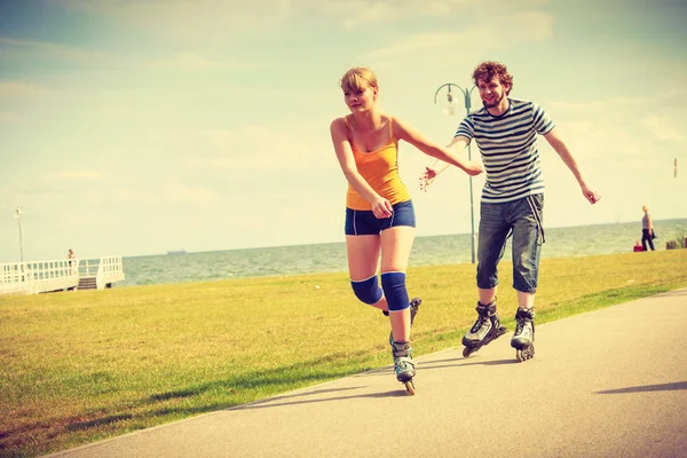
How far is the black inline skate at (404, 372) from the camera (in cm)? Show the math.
Edge pixels: (402, 342), (408, 394)
Real size ≈ 35.6 cm
Apparent size = √((408 − 402)² + (394 − 342)²) = 52 px
Focal length ≈ 770 px
Distance from the camera = focal length × real size ÷ apparent size = 770 × 35.6 ÷ 52 = 527.2 cm
